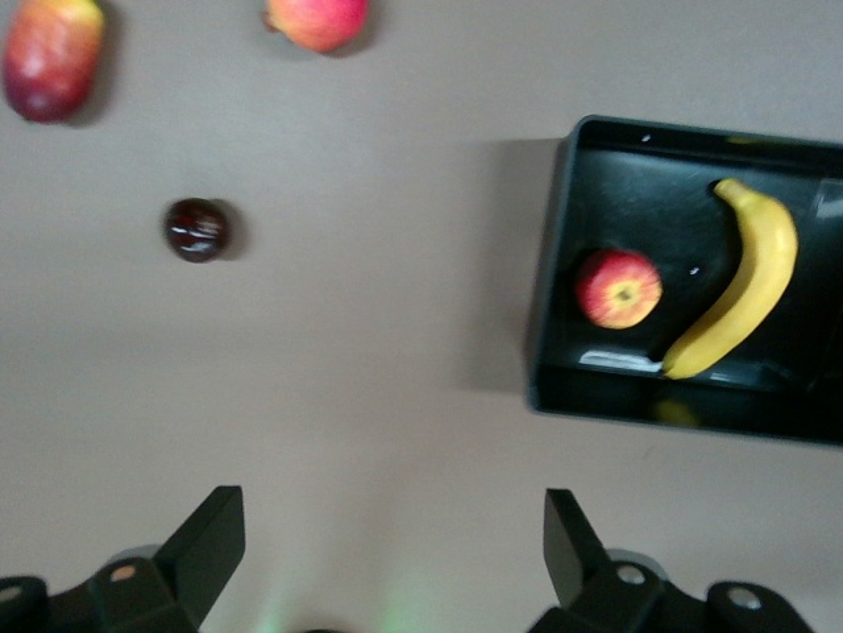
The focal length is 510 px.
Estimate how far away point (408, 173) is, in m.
0.486
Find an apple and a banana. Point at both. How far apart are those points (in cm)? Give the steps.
Apple: pixel (619, 282), depth ≈ 43.9 cm
Banana: pixel (754, 293), depth ≈ 45.5 cm
Gap in the image plane ≈ 12.8 cm
Depth gap = 45.5 - 43.9 = 1.6 cm
Straight-line distance = sqrt(gap in the image plane^2 + depth gap^2) = sqrt(12.8^2 + 1.6^2) = 12.9 cm
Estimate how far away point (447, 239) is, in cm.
50.2
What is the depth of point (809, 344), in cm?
50.9
